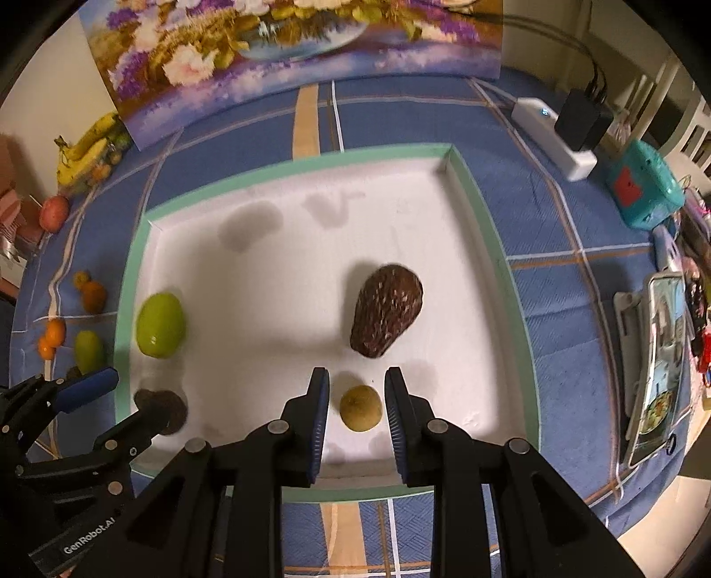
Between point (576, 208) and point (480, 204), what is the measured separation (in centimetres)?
13.2

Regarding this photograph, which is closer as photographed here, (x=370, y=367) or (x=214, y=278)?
(x=370, y=367)

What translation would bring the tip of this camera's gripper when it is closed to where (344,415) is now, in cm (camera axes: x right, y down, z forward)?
(-0.6, 2.5, 1.6)

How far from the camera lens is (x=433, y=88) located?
258 mm

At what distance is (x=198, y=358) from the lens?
18.0 cm

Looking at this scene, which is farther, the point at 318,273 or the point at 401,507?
the point at 318,273

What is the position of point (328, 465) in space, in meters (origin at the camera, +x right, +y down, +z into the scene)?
(-0.016, 0.101, 0.151)

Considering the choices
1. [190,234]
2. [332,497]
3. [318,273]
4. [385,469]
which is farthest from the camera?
[190,234]

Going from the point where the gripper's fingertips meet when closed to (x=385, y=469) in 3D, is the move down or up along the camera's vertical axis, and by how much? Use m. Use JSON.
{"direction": "down", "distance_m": 0.066}

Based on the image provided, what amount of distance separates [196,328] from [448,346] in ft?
0.607

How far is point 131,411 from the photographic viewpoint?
0.157 m

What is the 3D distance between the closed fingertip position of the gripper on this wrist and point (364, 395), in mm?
22

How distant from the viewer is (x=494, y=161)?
0.209 m

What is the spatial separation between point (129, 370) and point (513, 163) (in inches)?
15.70

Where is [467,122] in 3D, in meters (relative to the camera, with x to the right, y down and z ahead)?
(0.124, -0.200, 0.231)

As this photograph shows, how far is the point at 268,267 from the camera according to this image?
0.196 m

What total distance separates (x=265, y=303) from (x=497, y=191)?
21.2cm

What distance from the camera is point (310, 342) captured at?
0.577 ft

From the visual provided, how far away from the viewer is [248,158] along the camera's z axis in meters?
0.233

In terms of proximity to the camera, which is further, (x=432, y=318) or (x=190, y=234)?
(x=190, y=234)

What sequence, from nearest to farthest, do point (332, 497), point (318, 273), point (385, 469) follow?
1. point (332, 497)
2. point (385, 469)
3. point (318, 273)

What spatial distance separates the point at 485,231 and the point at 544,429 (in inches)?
5.79

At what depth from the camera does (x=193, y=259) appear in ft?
0.677

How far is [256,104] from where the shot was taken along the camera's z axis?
27.9 cm

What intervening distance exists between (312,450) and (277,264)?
151 millimetres

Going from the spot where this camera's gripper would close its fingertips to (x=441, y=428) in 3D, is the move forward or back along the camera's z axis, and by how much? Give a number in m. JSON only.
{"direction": "back", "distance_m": 0.056}

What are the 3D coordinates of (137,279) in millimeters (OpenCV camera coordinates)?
(-199, -24, 193)
